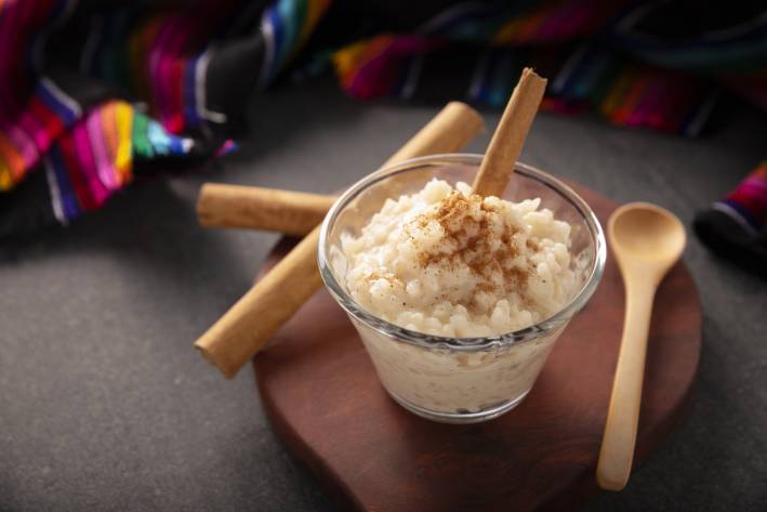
Query: What's the distance to the wooden spoon at (642, 278) from the camera position in inches?
Result: Roughly 16.6 inches.
Query: Okay, and how long is the glass rim at (462, 341) in inches?
Result: Roughly 3.4 inches.
Query: Width across the rice pudding at (460, 291), please. Give it in inches.
Result: Roughly 2.8 inches.
Query: To grasp the glass cup at (459, 359), what opening width is needed in inches?
Result: Roughly 3.4 inches.
